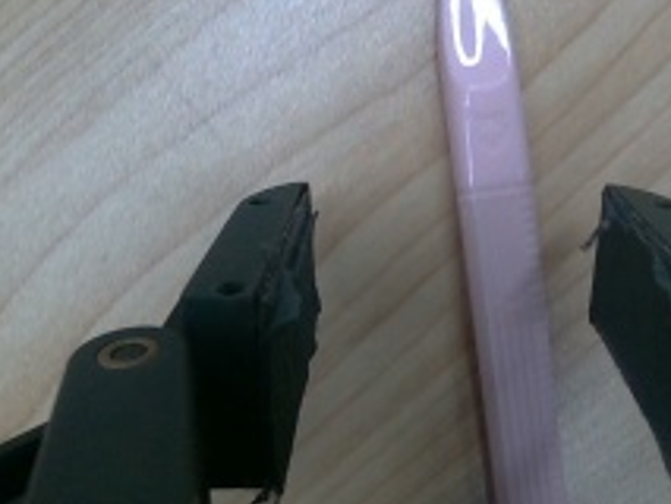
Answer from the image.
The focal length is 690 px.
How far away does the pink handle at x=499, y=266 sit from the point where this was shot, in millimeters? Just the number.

113

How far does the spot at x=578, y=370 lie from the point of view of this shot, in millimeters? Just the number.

122

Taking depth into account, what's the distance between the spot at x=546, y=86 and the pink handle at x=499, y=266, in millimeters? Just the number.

32

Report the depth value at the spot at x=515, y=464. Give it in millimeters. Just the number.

119

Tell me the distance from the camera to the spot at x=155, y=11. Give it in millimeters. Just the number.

116

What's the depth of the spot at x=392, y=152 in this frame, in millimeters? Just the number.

118

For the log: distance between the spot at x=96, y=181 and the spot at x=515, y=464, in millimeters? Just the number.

88

